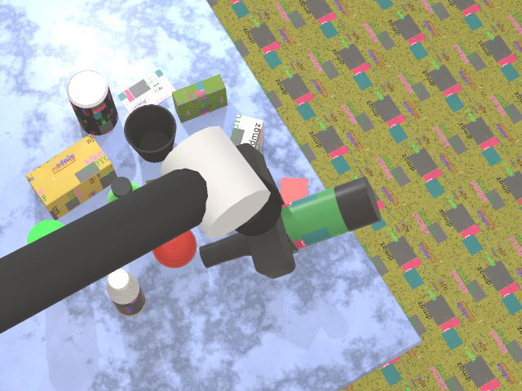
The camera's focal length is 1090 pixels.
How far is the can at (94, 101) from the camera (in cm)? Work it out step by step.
Actual size ≈ 6.2 cm
Edge pixels: (74, 109), (111, 96)
Size in the image = √((111 - 74)² + (109 - 96)²) = 39 px
Depth = focal length · actual size / size in the image = 1090 · 6.2 / 39 = 173.3 cm
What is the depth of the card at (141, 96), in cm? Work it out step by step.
Actual size ≈ 8.5 cm
Edge pixels: (125, 107), (168, 80)
Size in the image = √((168 - 125)² + (107 - 80)²) = 51 px
Depth = focal length · actual size / size in the image = 1090 · 8.5 / 51 = 181.7 cm
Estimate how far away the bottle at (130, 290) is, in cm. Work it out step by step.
Actual size ≈ 4.6 cm
Edge pixels: (113, 300), (140, 285)
Size in the image = √((140 - 113)² + (300 - 285)²) = 31 px
Depth = focal length · actual size / size in the image = 1090 · 4.6 / 31 = 161.7 cm
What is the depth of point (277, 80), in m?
2.90
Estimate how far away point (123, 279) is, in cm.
159.2
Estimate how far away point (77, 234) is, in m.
1.01
